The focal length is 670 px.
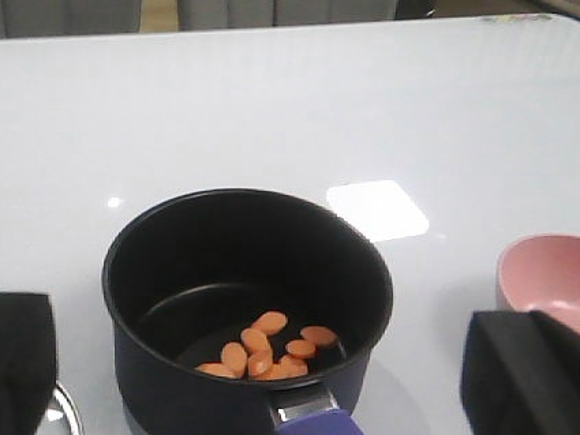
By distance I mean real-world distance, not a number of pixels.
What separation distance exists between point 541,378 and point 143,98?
69.4 cm

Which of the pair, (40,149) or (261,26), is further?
(261,26)

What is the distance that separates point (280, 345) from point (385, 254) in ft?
0.46

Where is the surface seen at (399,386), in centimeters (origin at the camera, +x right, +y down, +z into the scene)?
(7.1, 11.1, 44.8)

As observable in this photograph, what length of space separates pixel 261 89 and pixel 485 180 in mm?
278

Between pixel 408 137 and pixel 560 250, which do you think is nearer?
pixel 560 250

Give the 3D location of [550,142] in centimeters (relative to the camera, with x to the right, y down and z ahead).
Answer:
(29.1, -8.4, 76.1)

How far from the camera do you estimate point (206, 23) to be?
1273mm

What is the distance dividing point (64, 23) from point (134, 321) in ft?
3.16

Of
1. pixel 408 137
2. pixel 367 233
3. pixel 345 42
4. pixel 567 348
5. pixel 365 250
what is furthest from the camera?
pixel 345 42

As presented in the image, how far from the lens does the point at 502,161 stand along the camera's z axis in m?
0.71

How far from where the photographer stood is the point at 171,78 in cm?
78.4

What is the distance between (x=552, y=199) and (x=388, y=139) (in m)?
0.17

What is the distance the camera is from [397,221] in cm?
60.3

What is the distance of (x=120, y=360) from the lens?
38.2 cm

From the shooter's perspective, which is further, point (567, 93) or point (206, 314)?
point (567, 93)

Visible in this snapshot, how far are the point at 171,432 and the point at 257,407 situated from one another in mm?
64

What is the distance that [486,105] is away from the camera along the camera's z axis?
81.7 centimetres

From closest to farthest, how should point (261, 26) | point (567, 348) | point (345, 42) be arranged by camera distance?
point (567, 348)
point (345, 42)
point (261, 26)

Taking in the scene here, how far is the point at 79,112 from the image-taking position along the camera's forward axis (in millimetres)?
695

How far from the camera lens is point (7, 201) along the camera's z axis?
0.56 meters

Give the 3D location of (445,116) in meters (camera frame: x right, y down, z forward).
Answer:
(0.180, -0.118, 0.782)

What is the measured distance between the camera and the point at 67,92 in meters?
0.73
